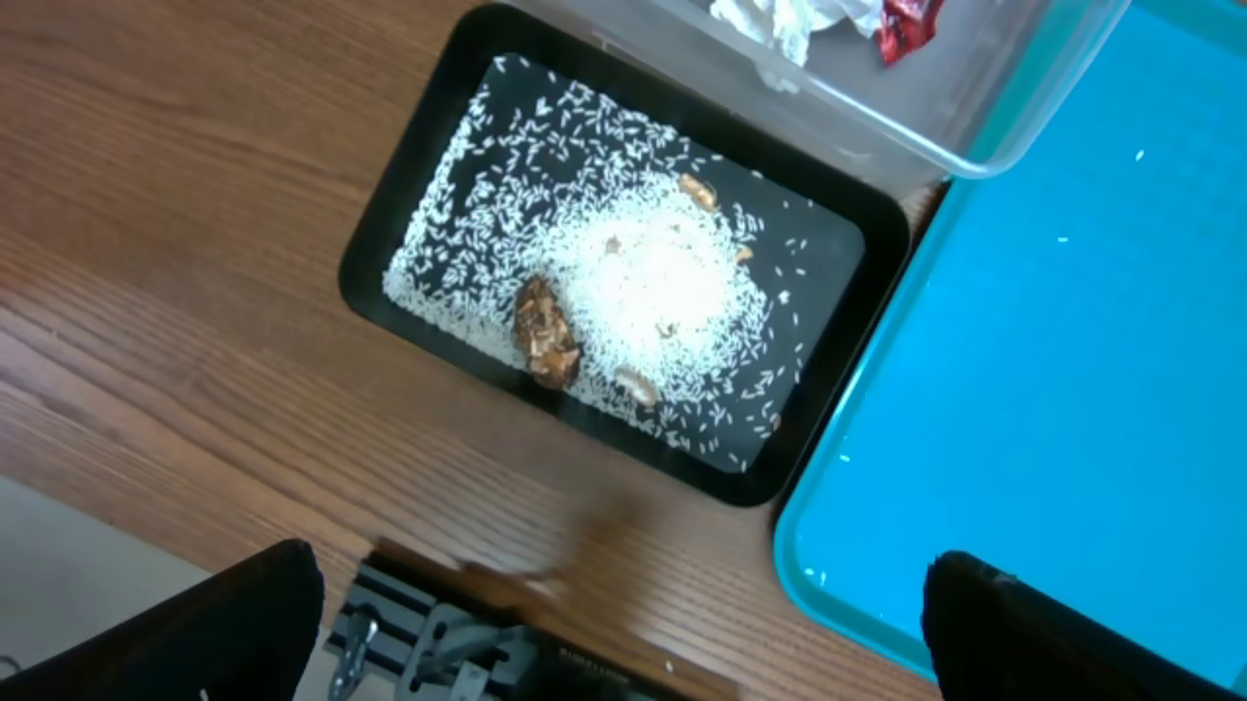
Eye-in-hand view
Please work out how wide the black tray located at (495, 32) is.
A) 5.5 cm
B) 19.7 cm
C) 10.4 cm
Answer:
B
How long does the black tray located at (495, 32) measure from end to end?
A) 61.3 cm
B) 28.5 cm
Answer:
B
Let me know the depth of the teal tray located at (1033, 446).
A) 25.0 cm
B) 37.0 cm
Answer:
B
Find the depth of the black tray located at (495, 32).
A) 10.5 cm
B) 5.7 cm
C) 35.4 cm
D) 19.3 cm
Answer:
C
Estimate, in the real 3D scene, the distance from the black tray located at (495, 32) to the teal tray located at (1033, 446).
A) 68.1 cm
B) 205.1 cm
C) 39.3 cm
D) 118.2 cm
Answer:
C
